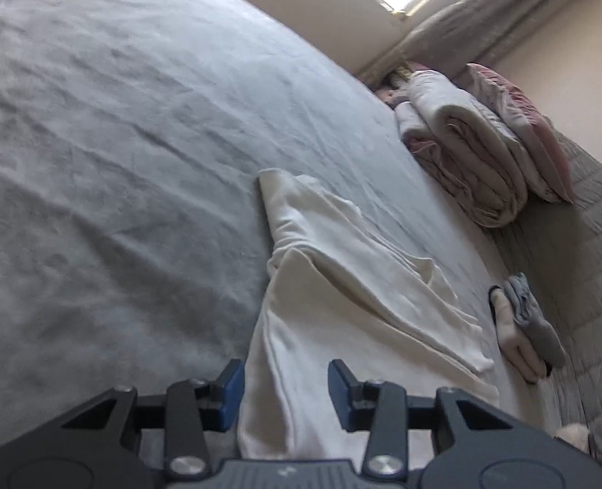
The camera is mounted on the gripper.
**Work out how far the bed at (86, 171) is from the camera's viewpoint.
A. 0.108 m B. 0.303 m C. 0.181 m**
C

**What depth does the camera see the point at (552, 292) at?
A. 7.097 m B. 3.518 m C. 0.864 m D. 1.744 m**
C

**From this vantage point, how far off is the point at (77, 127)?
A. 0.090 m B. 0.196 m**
B

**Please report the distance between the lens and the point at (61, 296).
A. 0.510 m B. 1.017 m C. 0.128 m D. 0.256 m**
C

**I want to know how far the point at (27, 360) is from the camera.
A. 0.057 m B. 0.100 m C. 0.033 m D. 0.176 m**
B

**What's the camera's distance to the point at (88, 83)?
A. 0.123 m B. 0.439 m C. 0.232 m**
C

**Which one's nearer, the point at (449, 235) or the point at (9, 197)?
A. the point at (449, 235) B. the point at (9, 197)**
B

